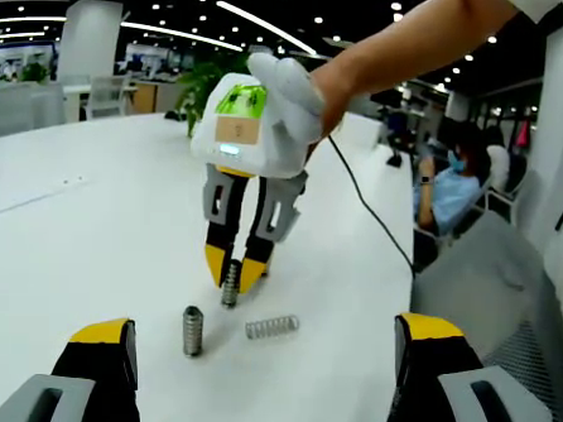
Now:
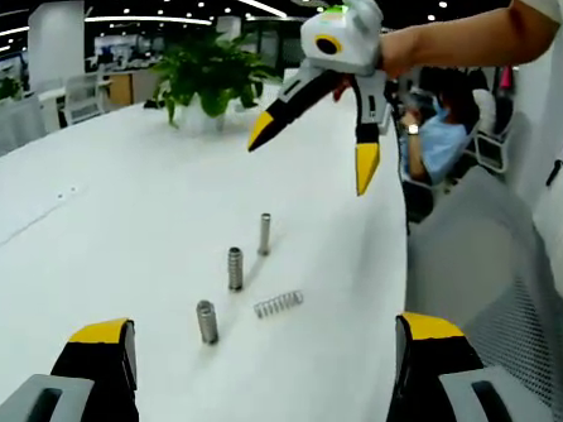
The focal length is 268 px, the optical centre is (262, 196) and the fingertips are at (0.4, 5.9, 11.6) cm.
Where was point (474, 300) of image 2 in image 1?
[475, 343]
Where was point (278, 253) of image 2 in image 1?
[276, 275]
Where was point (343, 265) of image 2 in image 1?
[344, 296]
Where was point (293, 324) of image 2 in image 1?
[286, 350]
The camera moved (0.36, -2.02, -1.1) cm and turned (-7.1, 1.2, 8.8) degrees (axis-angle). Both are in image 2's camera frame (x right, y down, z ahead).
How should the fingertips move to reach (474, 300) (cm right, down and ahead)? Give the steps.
Same point in image 1: (475, 343)
Lens distortion: too large to triangulate
Depth ≈ 21.4 cm
Right of the camera ≈ 23.8 cm
Down from the camera ≈ 11.6 cm
Offset = (right, down, depth) - fingertips = (23.8, 11.6, 21.4) - (0.4, 5.9, 11.6) = (23.4, 5.7, 9.8) cm
Between the fingers? no
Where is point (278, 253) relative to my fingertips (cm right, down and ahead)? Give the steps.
Same point in image 1: (276, 275)
Lens distortion: too large to triangulate
Depth ≈ 35.2 cm
Right of the camera ≈ 2.2 cm
Down from the camera ≈ 7.6 cm
Offset = (right, down, depth) - fingertips = (2.2, 7.6, 35.2) - (0.4, 5.9, 11.6) = (1.8, 1.7, 23.6) cm
Between the fingers? no
